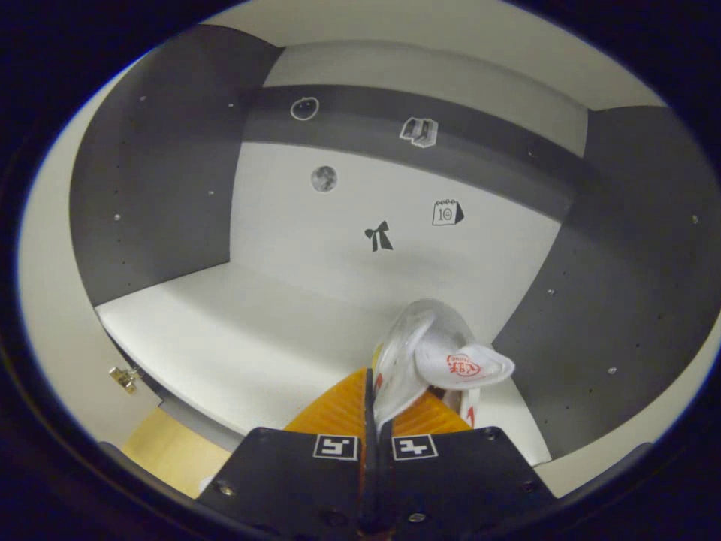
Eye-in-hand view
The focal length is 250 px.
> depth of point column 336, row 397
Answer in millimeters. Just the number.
108
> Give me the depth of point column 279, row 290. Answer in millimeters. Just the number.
347
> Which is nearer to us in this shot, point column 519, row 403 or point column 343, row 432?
point column 343, row 432
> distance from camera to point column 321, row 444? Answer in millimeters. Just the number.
62
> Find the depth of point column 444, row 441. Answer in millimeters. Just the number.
61
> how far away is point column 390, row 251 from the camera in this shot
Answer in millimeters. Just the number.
319
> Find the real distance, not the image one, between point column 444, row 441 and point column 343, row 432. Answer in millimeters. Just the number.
41
